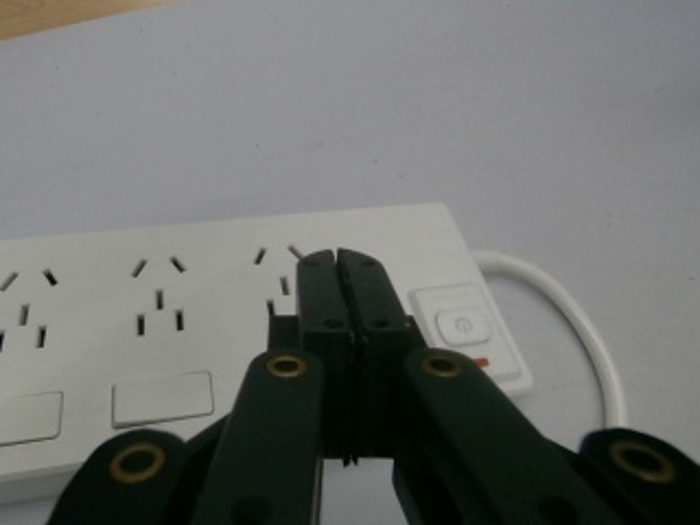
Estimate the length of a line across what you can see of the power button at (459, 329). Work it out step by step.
True size ≈ 1.8 cm
Endpoints: (438, 329), (488, 329)
Apparent size = 488 - 438 = 50 px
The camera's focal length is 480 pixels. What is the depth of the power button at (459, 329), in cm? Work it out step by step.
Depth = focal length · true size / apparent size = 480 · 1.8 / 50 = 17.3 cm
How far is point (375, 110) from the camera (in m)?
0.276
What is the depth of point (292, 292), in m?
0.170
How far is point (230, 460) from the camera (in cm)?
5.5
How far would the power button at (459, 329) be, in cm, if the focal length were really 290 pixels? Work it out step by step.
Depth = focal length · true size / apparent size = 290 · 1.8 / 50 = 10.4 cm
